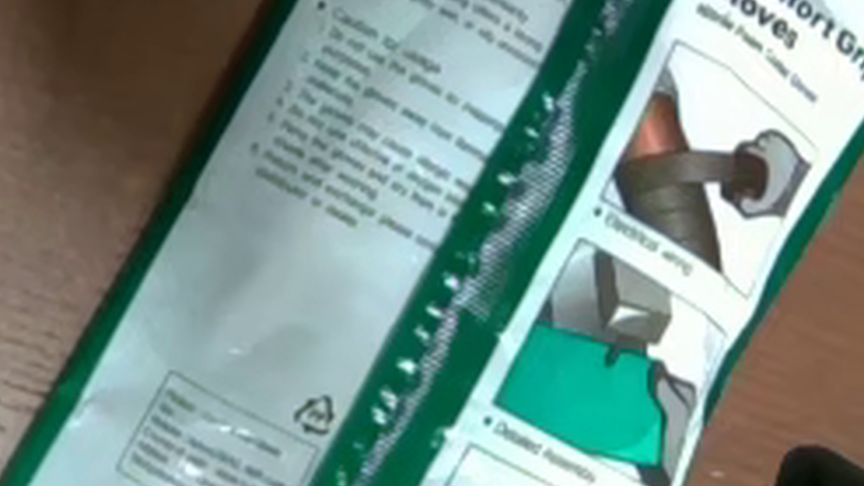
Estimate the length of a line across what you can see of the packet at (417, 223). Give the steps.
Actual size ≈ 12.4 cm
Endpoints: (217, 112), (718, 391)
Apparent size = sqrt((718 - 217)^2 + (391 - 112)^2) = 573 px
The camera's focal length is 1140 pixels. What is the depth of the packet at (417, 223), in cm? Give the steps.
Distance = focal length * actual size / apparent size = 1140 * 12.4 / 573 = 24.7 cm
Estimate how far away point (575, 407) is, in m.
0.234
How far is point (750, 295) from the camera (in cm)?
25.0
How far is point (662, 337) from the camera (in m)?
0.239
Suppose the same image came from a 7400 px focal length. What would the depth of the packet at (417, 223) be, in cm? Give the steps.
Distance = focal length * actual size / apparent size = 7400 * 12.4 / 573 = 160.1 cm
